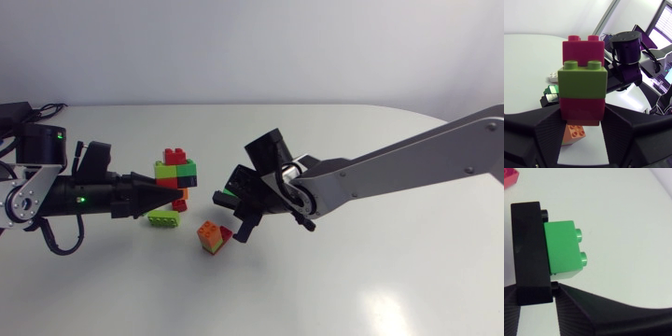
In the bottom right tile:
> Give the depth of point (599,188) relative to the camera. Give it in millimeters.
290 mm
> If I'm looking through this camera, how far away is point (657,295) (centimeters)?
25.9 cm
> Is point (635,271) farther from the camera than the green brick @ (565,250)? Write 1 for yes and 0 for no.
1
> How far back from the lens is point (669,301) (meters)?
0.273 m
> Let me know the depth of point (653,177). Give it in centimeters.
49.1 cm
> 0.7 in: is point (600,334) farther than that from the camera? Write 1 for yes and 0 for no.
1
